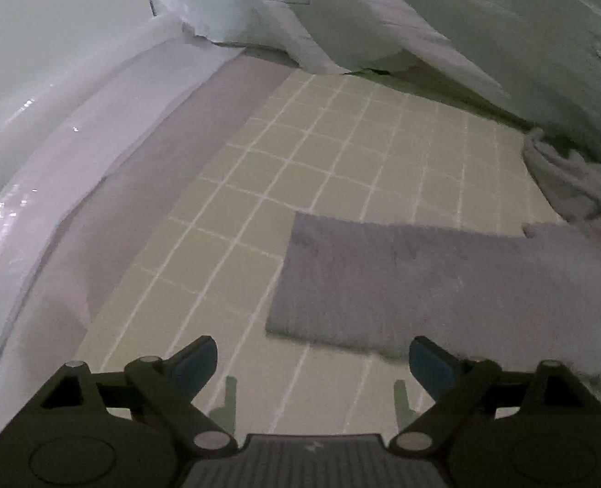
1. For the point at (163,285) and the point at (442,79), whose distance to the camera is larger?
The point at (442,79)
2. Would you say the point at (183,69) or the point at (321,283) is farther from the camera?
The point at (183,69)
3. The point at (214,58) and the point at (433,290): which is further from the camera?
The point at (214,58)
